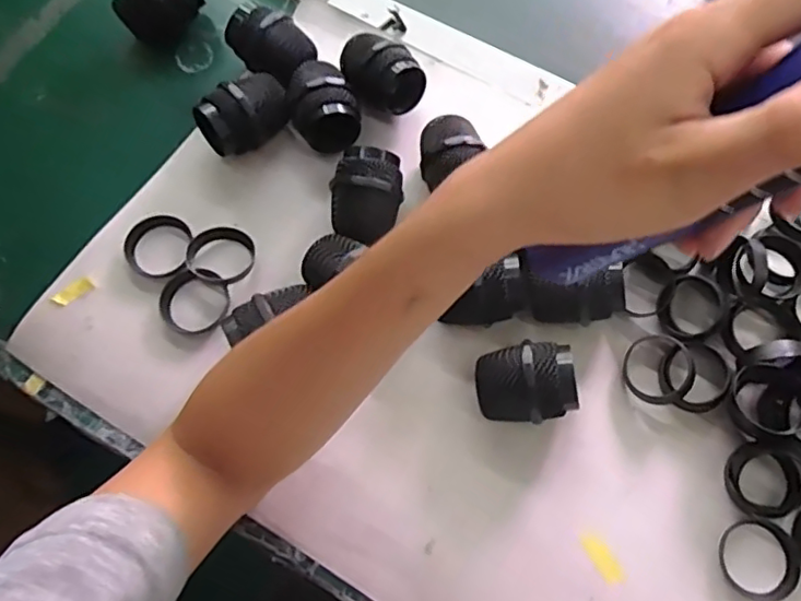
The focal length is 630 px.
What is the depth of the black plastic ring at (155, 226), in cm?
42.7
